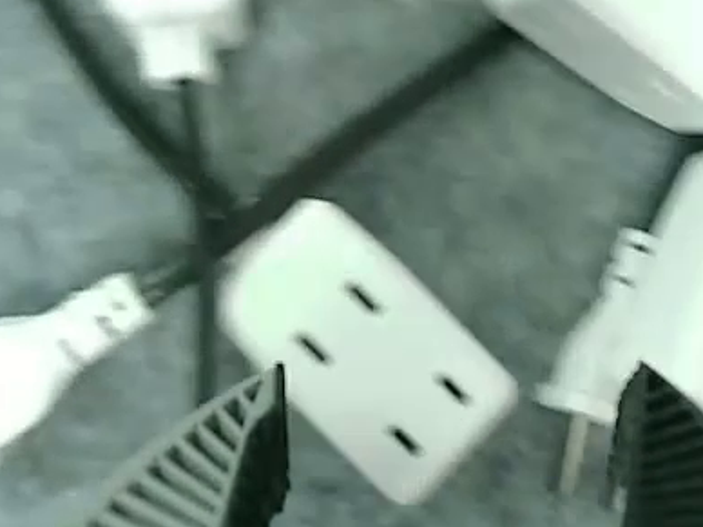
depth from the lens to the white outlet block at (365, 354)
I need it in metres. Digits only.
0.135
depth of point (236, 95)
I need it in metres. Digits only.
0.145
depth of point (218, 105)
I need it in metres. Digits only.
0.145
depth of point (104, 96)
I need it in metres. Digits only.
0.138
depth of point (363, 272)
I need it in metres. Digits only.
0.133
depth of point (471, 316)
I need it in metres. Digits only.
0.155
